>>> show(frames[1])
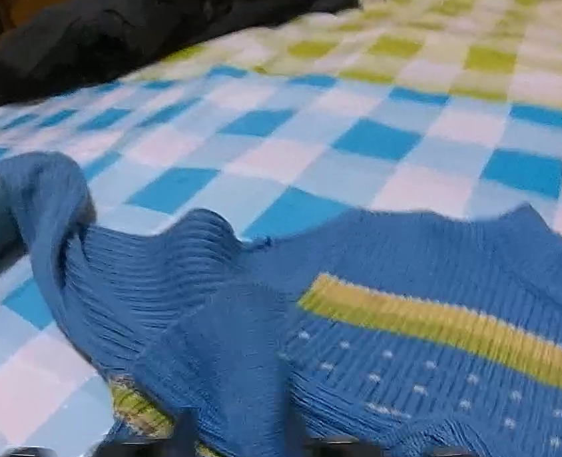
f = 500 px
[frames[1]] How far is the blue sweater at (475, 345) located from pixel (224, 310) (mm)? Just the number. 106
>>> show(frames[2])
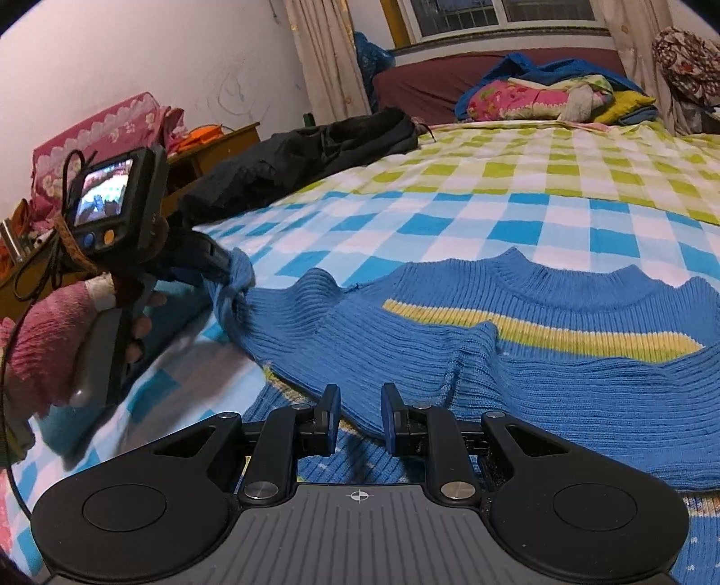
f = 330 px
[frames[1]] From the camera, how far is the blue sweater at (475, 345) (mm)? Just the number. 193
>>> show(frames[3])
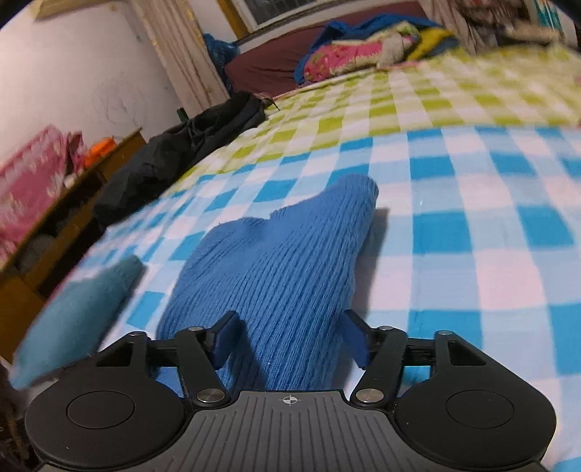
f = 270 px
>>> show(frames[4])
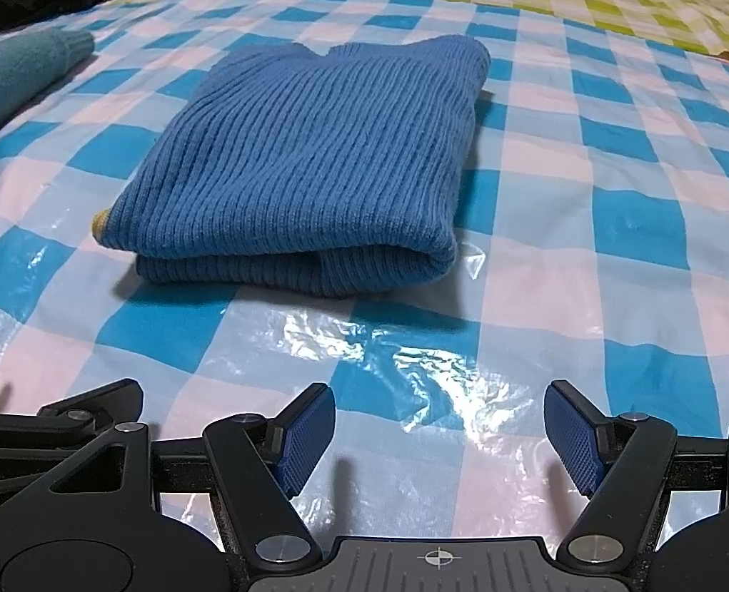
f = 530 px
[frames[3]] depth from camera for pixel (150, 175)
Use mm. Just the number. 651
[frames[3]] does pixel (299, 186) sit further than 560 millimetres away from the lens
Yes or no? No
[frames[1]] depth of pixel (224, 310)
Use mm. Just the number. 172
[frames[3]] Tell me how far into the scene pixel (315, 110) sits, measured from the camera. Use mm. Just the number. 641
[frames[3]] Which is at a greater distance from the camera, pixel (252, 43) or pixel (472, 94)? pixel (252, 43)
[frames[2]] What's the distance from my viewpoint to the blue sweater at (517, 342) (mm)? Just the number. 201
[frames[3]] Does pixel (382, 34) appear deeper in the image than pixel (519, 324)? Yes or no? Yes
